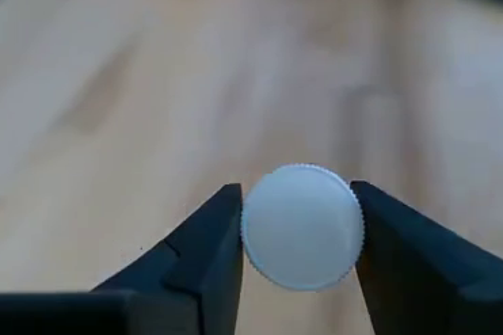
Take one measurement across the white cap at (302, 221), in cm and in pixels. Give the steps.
Real size ≈ 2.5 cm
Endpoints: (302, 164), (302, 289)
Size in the image = 289 − 164 = 125 px
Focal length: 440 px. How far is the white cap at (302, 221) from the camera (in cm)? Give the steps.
Depth = focal length × real size / size in the image = 440 × 2.5 / 125 = 8.8 cm
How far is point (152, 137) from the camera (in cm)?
32.0
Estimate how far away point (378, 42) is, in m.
0.44
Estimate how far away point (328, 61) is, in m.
0.41
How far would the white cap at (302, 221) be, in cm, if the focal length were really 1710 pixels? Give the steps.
Depth = focal length × real size / size in the image = 1710 × 2.5 / 125 = 34.2 cm
